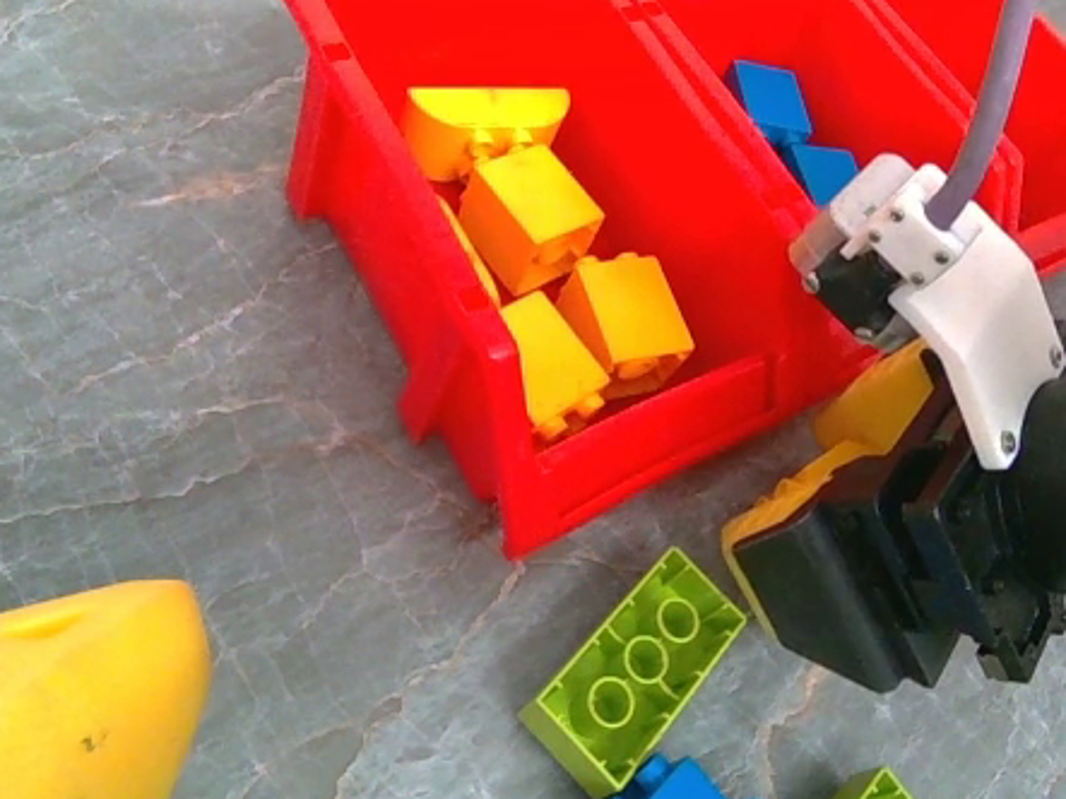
Based on the image, is the green brick at pixel (605, 711) more than 5 centimetres across? No.
How far should the small blue brick at pixel (766, 90) move left/right, up/down and forward/back, in the camera's frame, to reach where the green brick at pixel (605, 711) is? Report lengths in centimetres. 6.4 to the left, 20.2 down and 15.9 back
